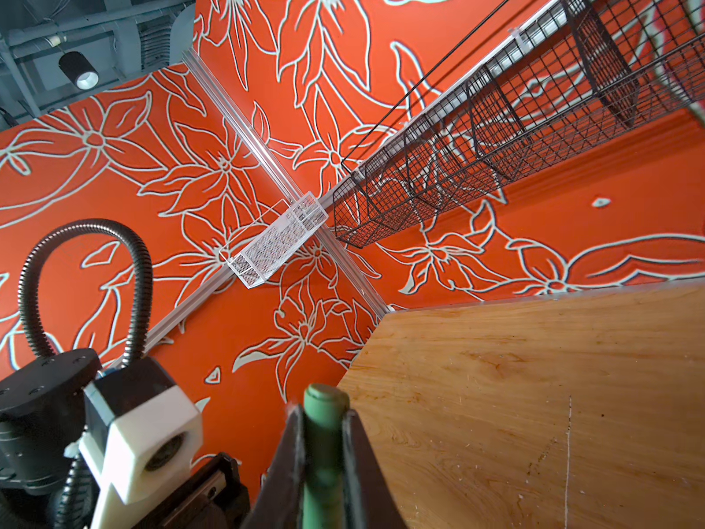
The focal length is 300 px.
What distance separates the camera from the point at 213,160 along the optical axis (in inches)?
31.57

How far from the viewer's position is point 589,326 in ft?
1.637

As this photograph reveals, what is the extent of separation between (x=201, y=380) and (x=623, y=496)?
728 mm

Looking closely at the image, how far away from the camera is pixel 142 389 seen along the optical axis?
12.9cm

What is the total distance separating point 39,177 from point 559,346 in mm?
1050

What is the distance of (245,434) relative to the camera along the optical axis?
2.362ft

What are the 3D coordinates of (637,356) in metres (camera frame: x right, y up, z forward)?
(0.363, -0.110, 0.424)

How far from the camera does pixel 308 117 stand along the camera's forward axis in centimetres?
70.1

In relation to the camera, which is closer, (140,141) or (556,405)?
(556,405)

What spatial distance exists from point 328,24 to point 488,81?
31.4 centimetres

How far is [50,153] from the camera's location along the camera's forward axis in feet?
1.947

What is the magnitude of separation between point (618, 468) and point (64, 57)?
3.188 meters

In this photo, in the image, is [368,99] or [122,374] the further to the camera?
[368,99]

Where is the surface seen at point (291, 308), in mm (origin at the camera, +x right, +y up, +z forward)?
(-182, -119, 854)

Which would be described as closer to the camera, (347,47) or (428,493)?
(428,493)

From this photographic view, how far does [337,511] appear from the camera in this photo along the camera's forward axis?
8.5 centimetres

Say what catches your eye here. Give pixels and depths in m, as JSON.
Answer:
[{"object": "dark green cap", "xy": [323, 412], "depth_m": 0.085}]

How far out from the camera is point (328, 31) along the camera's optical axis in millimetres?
548
